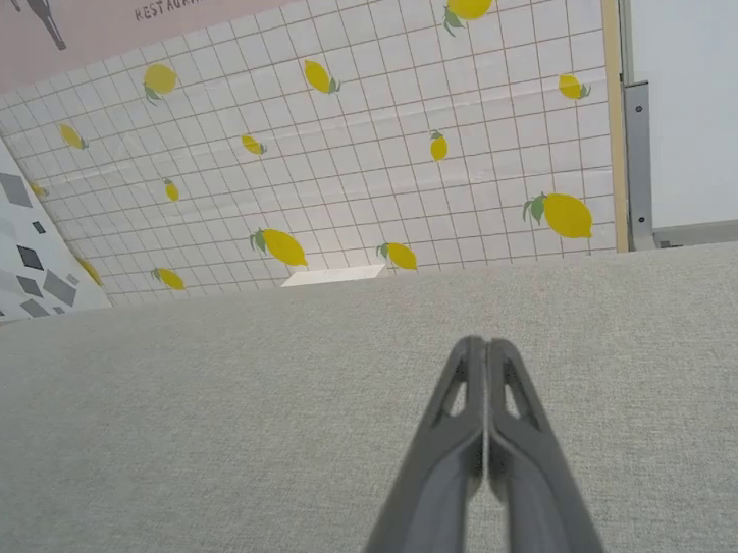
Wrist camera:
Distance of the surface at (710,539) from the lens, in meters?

around 0.16 m

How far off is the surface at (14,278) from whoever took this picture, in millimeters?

around 1380 mm

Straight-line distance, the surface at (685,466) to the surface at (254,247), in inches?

around 37 in

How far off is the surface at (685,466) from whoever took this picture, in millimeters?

around 184 mm

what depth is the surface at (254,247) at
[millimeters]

around 1060 mm

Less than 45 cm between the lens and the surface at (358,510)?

yes

